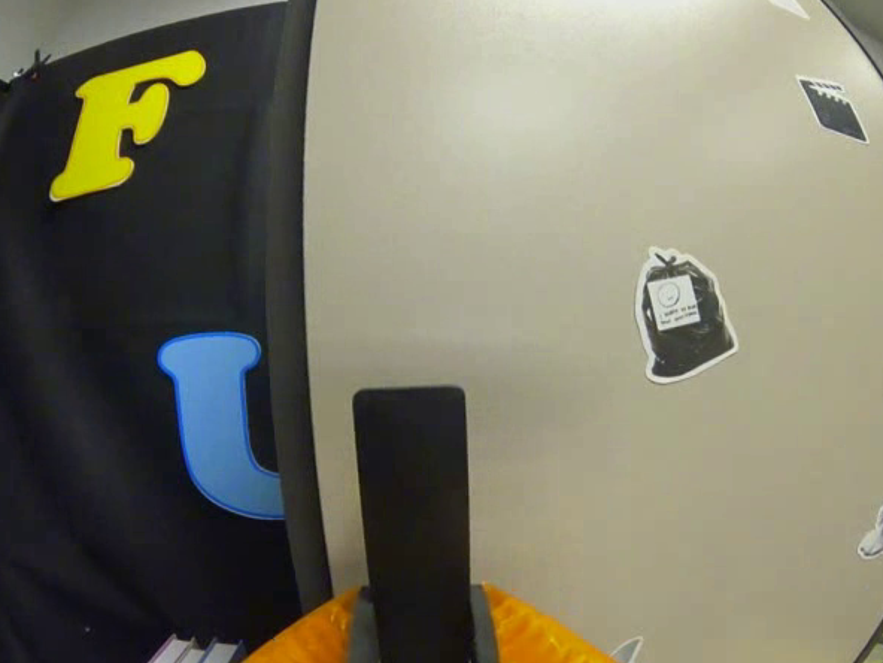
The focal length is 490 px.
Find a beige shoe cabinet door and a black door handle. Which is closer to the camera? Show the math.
Beige shoe cabinet door: at (625, 276), depth ≈ 15.4 cm
Black door handle: at (412, 544), depth ≈ 13.2 cm
Depths: 13.2 < 15.4
Answer: black door handle
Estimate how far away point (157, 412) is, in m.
0.595
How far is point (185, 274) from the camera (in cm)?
58.4
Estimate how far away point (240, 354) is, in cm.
59.8
